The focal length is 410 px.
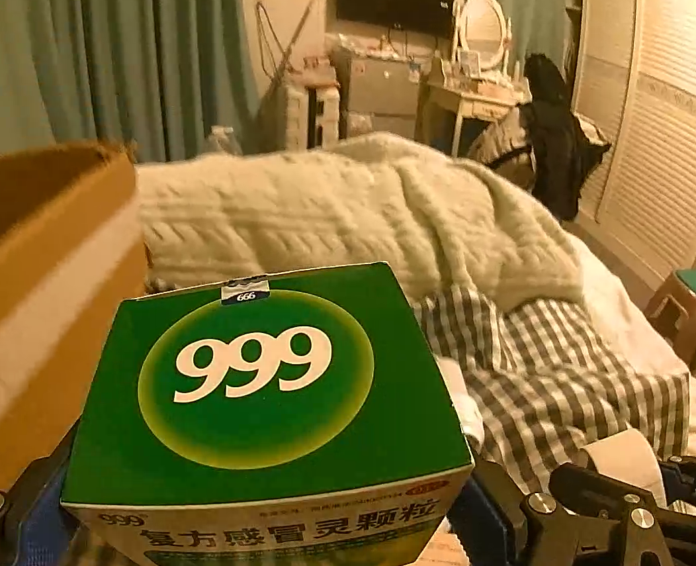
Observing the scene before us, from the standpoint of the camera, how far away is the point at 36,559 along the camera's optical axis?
0.049m

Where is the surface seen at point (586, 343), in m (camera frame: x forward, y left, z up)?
(0.365, -0.249, -0.057)

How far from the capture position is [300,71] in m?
1.834

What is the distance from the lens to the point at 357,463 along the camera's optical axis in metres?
0.075

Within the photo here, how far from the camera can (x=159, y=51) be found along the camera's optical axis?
1.752 m

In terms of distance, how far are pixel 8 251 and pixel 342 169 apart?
1.282 ft

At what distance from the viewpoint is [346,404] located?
0.086 m

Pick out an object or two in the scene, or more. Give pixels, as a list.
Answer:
- stool (691, 302)

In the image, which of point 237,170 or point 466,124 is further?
point 466,124

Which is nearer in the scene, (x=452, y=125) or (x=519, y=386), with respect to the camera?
(x=519, y=386)

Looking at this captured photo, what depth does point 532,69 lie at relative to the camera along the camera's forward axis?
219.8 centimetres

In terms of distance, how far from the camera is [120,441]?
7.5cm

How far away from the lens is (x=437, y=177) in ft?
1.585

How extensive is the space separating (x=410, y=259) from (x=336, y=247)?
79mm

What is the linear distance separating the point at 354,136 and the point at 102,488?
203.4 centimetres

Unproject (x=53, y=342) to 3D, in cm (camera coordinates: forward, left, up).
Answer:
(15.1, 13.4, -2.7)

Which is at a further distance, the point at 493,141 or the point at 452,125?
the point at 452,125

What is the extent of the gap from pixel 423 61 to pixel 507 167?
0.926 metres
